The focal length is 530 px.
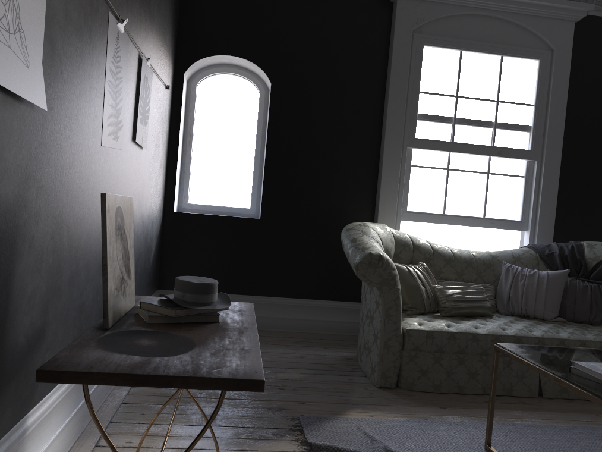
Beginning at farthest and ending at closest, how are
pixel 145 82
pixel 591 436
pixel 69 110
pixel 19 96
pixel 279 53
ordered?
1. pixel 279 53
2. pixel 145 82
3. pixel 591 436
4. pixel 69 110
5. pixel 19 96

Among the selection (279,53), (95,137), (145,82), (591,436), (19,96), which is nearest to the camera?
(19,96)

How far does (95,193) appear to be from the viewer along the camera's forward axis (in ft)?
8.61

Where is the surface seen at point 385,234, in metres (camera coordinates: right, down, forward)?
(0.71, 0.07, 4.41)

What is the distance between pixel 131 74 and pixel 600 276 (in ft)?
13.3

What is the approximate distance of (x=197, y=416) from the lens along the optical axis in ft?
9.40

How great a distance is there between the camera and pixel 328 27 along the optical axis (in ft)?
17.0

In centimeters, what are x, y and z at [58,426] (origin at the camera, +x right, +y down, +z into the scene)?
(-104, 86, 224)

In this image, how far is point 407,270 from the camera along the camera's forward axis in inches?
167

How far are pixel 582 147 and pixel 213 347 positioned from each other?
5.19 metres

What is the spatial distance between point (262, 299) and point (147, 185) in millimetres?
1706

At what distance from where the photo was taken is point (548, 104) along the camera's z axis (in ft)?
17.5

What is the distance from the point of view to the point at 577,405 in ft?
11.8

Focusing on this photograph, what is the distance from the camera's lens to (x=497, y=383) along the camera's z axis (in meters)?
3.66

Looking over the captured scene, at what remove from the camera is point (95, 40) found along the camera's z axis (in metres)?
2.42

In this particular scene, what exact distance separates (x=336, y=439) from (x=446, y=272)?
7.63ft

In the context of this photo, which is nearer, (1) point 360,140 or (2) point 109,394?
(2) point 109,394

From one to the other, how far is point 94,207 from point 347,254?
1.84 m

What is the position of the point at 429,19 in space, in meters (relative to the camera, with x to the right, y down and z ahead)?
(1.25, -2.00, 5.14)

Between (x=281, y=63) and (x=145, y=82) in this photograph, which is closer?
(x=145, y=82)

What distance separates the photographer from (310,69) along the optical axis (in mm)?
5160

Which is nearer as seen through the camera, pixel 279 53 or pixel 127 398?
pixel 127 398

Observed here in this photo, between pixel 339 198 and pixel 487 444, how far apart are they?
2.94 m
